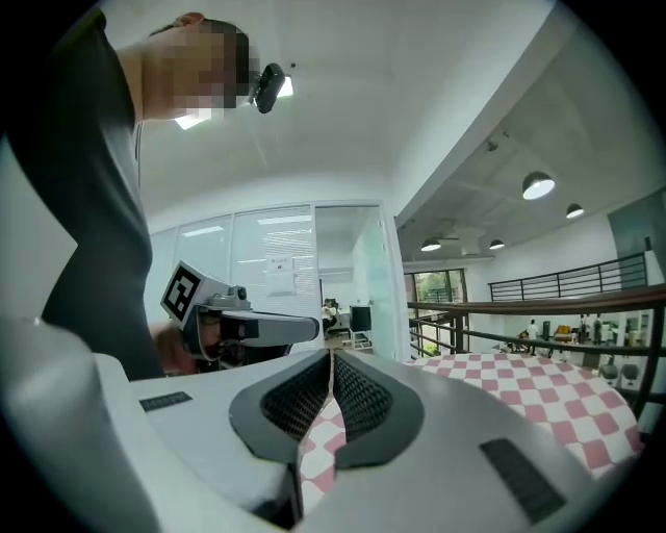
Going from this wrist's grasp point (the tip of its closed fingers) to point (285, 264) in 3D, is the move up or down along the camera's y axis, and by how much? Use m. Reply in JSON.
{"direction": "up", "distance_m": 0.112}

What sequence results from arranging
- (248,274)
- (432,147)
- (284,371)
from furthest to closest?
(248,274) > (432,147) > (284,371)

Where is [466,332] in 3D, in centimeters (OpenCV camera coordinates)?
(108.5, 50.9, 98.8)

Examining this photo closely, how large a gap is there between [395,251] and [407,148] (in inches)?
50.32

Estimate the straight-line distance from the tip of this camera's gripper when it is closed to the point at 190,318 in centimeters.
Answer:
15.0

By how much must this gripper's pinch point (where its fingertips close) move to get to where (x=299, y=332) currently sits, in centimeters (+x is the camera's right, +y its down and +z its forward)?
(-2.9, 1.4, 5.3)

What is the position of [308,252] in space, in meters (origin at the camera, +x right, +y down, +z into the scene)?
(-0.287, -0.206, 1.805)

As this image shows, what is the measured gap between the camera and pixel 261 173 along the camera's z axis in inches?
76.82

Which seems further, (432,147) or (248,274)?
(248,274)

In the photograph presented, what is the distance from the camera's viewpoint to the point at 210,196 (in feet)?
6.20

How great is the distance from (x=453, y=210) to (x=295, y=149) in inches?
175.53

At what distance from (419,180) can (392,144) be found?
0.95m

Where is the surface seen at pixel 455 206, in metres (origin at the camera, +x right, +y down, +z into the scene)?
(3.441, -1.787, 3.561)

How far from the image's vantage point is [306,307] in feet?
5.59

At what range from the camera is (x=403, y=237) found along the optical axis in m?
4.37

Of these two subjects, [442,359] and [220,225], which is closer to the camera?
[442,359]

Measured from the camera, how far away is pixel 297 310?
5.560ft

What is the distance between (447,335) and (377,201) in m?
5.68

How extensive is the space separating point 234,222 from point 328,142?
1.81m

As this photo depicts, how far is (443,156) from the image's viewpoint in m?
0.97

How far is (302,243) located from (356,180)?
1.19 metres

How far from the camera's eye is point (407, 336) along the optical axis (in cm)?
170.9

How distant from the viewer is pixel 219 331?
0.484ft

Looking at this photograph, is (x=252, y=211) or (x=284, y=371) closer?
(x=284, y=371)

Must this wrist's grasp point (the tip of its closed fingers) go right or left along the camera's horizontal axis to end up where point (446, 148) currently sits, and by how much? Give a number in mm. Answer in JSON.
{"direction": "right", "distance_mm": 933}

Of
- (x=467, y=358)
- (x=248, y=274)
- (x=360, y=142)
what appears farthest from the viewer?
(x=360, y=142)

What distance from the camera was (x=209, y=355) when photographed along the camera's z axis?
0.449 ft
